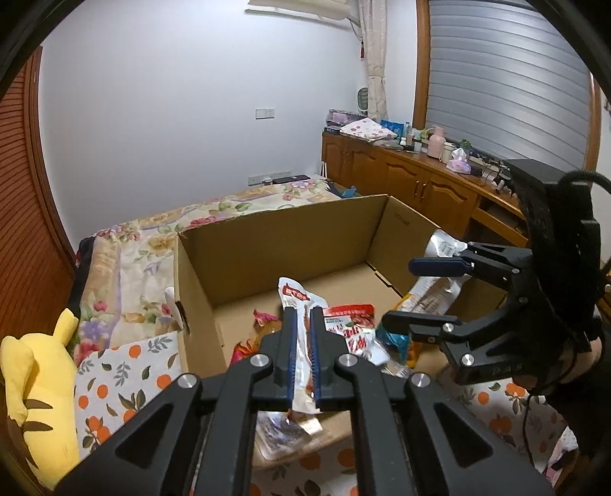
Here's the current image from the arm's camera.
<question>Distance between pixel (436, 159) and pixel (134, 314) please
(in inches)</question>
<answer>Around 72.9 in, point to point.</answer>
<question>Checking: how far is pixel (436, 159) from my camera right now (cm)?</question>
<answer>Approximately 136.5 cm.</answer>
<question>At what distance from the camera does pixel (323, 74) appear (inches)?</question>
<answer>Its depth is about 65.1 in.</answer>
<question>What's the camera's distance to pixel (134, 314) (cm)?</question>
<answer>I'd estimate 54.8 cm.</answer>
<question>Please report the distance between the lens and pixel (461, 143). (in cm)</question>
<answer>Maybe 117.4 cm.</answer>
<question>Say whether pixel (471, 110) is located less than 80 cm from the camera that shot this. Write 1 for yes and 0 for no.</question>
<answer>0</answer>
